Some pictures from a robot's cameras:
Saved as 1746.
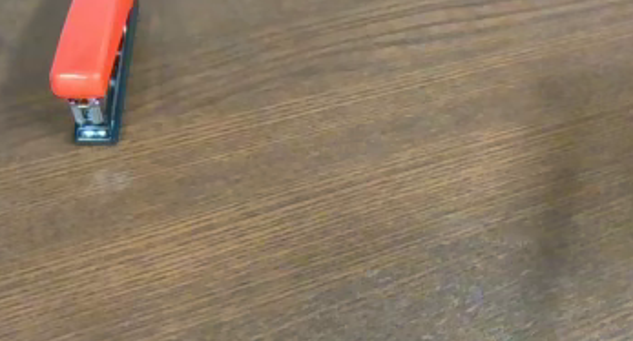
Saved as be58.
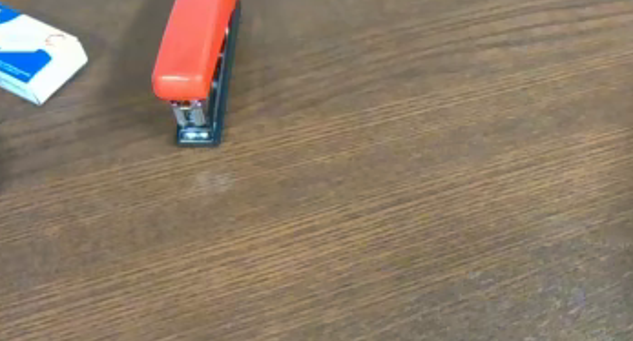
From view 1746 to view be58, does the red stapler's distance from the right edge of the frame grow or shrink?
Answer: shrink
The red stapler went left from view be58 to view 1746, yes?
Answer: yes
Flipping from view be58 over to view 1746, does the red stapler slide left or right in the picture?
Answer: left
